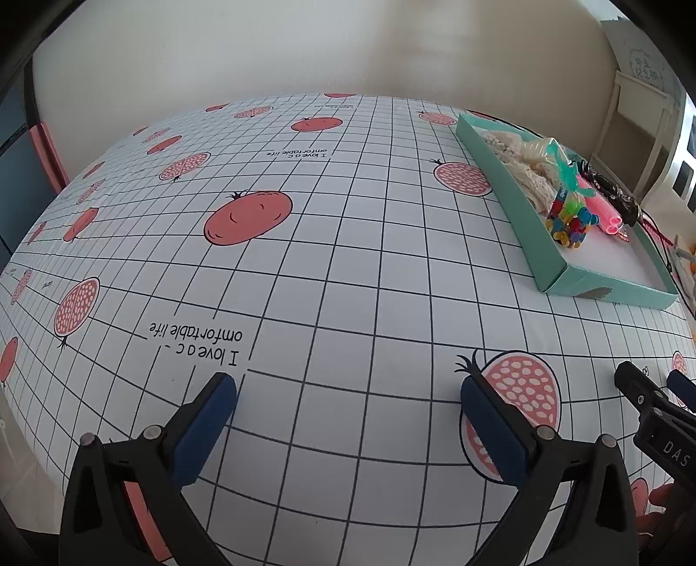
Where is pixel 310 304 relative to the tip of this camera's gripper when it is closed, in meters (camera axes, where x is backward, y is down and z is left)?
(-0.006, -0.032, 0.018)

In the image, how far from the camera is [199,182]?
22.1 centimetres

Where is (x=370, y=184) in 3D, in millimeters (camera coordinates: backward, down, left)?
(-206, -93, -20)

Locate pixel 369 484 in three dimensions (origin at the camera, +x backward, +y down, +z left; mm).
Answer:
(-87, 73, -9)

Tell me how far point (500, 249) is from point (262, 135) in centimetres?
30.7

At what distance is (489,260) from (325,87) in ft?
1.876

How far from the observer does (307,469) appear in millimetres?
90

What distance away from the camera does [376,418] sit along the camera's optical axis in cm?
10.3

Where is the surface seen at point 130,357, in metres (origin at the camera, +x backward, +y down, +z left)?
(-0.114, 0.034, 0.125)

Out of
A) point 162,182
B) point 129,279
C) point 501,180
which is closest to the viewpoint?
point 129,279

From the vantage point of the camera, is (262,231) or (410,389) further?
(262,231)

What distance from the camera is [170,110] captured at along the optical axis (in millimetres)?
503

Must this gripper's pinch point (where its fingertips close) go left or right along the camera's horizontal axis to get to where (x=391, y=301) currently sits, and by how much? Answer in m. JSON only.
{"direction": "right", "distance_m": 0.024}

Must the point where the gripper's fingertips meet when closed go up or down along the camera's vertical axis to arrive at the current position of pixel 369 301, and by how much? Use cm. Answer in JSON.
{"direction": "up", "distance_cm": 3.3}

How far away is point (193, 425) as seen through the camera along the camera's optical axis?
6.8 centimetres

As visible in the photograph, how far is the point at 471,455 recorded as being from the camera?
91mm

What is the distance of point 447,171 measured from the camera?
8.95 inches

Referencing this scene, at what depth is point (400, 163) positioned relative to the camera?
0.761 ft

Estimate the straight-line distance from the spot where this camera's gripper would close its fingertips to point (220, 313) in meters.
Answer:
0.073

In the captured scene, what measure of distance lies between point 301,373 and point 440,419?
0.213ft

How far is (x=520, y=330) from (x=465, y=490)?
0.092m

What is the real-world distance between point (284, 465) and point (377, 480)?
0.124 feet

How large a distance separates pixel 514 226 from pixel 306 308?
17.4 centimetres

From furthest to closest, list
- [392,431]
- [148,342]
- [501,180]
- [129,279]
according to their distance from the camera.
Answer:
[501,180], [129,279], [148,342], [392,431]

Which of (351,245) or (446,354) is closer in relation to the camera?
(446,354)

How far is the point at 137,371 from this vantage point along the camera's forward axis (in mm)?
109

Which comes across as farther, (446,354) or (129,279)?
(129,279)
